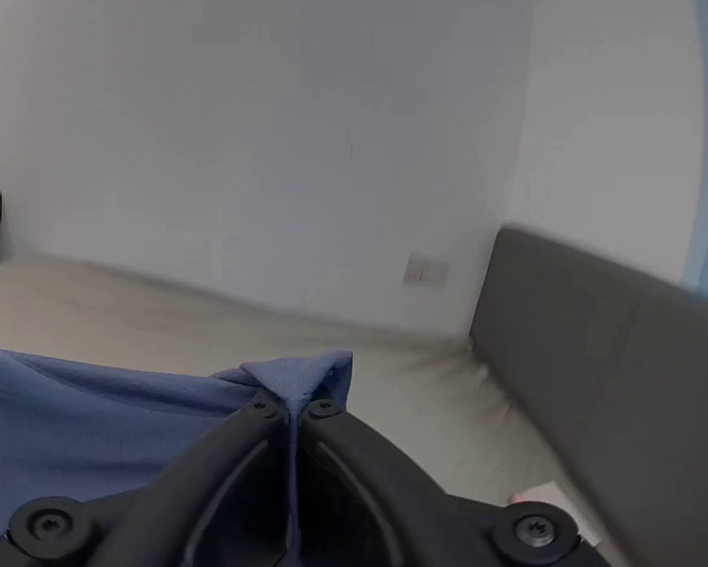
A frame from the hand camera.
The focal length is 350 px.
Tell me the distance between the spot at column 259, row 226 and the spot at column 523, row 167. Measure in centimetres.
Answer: 105.1 centimetres
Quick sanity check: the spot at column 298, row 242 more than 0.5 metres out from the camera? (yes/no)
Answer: yes
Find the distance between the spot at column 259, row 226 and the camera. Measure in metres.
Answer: 1.235 metres
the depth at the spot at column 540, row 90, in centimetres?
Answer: 108.9 centimetres
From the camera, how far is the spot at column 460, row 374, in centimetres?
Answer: 115.6 centimetres
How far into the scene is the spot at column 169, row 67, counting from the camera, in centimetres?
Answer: 99.5 centimetres
